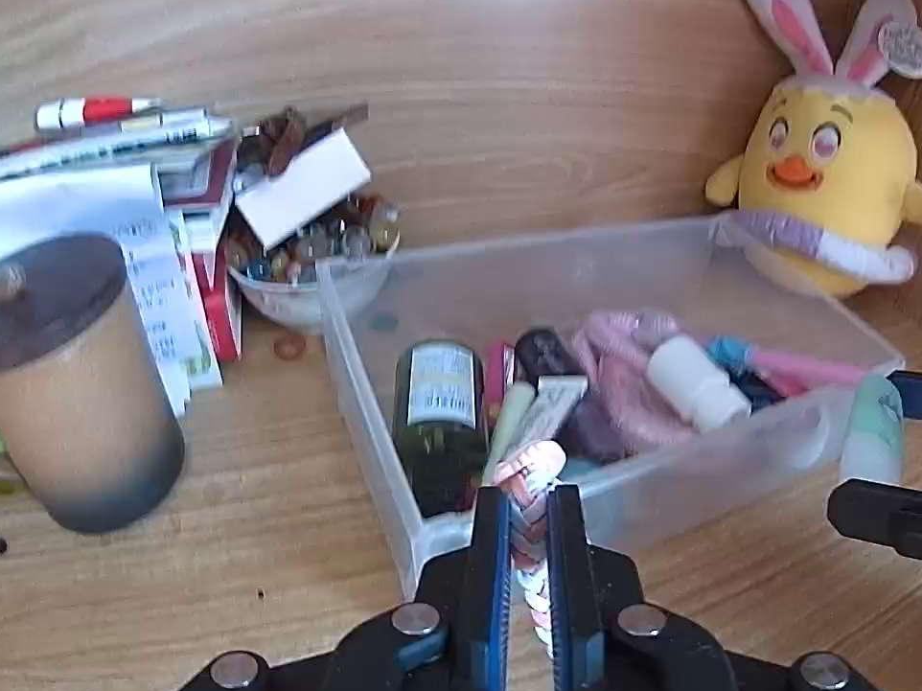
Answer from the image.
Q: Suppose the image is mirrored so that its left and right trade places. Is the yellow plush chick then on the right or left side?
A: left
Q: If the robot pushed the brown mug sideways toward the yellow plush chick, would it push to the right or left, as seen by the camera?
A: right
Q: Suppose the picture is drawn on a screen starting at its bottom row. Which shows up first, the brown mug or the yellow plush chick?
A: the brown mug
